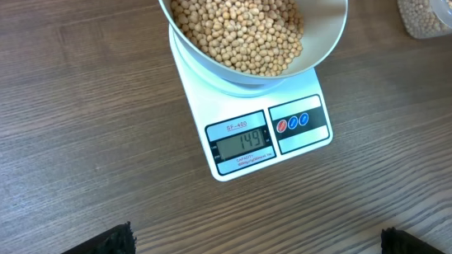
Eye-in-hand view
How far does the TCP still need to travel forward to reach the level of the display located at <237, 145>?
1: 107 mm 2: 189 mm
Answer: 2
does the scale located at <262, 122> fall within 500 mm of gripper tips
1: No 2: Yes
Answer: 2
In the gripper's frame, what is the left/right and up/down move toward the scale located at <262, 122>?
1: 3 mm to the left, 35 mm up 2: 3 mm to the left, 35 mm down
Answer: 2
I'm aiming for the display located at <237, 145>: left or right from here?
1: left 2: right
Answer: 1
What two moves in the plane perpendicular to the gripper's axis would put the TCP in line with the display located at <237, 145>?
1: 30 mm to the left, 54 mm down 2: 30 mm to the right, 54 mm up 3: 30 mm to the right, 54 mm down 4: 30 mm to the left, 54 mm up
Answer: 1
